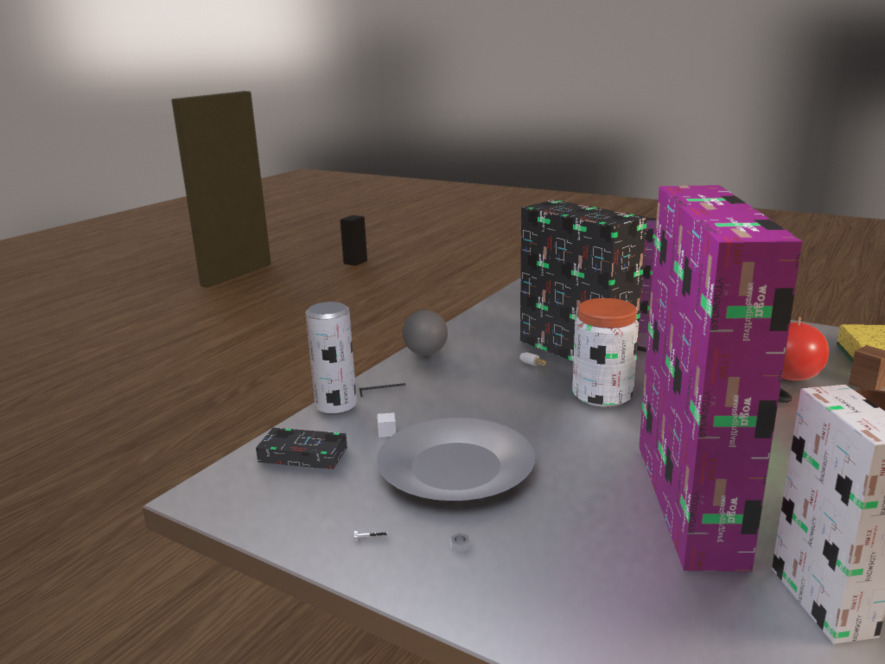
**Question:** Of the nut near (x=460, y=542) and the block near (x=868, y=368), which has the smaller depth?
**Answer:** nut

**Question:** how far away is the plate near (x=455, y=458) from the camera in this shot
(in cm) A rough figure will do. Digits only.
**Answer:** 84

**Question:** How far do you reckon the ball near (x=424, y=333) is from the plate near (x=455, y=458), in cm? A rough figure will do. Digits only.
**Answer:** 28

**Question:** Checking: how far is the ball near (x=424, y=333) from my camera right now, in cm? A rough figure will do. Digits only.
**Answer:** 107

**Question:** Say the depth of the surface at (x=610, y=368). (in cm) A rough figure will do. Digits only.
**Answer:** 92

**Question:** Which object has the greater depth, the surface at (x=669, y=310) or the surface at (x=428, y=382)?
**Answer:** surface at (x=428, y=382)

**Question:** Which one is closer to the lens, the surface at (x=97, y=590) or the surface at (x=438, y=428), in this image?
**Answer:** surface at (x=438, y=428)

**Question:** How far into the scene is the surface at (x=807, y=360), counting from the camera, in cm? A rough figure will do. Digits only.
**Answer:** 96

